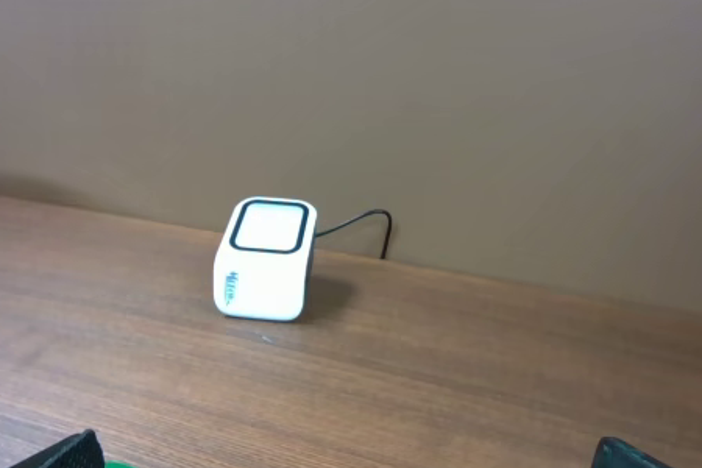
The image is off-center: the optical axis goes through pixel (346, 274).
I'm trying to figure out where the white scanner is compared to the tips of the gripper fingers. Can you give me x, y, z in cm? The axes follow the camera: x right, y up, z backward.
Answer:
(-7.9, 4.2, -38.4)
